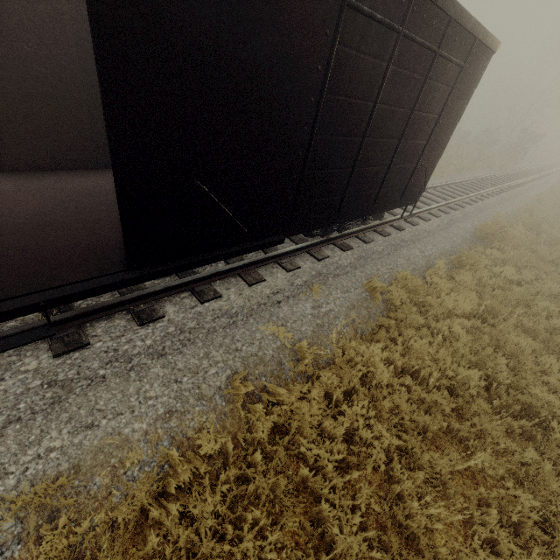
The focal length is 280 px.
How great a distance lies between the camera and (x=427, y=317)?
668 centimetres

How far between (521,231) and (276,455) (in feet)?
49.1

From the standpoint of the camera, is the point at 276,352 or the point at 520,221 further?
the point at 520,221

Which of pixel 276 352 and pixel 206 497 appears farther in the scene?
pixel 276 352

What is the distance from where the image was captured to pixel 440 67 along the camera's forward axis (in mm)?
5133

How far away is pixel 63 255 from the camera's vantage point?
10.8 feet

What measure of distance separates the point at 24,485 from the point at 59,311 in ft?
7.68

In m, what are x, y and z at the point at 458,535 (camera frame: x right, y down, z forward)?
(2.23, 3.21, 3.51)

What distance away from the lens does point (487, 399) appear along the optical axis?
531 centimetres

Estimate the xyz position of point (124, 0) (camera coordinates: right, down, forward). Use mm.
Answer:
(-1120, -2016, 2020)

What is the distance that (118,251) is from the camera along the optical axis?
353cm

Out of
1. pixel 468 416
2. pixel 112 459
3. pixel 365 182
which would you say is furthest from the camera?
pixel 365 182

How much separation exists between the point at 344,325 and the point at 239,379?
7.94ft

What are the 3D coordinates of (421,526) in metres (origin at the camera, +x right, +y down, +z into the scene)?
(1.65, 2.88, 3.27)

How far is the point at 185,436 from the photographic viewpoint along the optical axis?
11.4ft

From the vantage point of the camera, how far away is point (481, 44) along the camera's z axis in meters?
5.61

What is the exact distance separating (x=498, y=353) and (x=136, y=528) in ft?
22.3

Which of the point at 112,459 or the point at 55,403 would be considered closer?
the point at 112,459

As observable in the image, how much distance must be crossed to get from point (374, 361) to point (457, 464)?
1.75 meters

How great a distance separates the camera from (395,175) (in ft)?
20.8

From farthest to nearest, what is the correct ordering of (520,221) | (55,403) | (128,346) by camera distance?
(520,221) → (128,346) → (55,403)

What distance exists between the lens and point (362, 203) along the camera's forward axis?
6.08 m
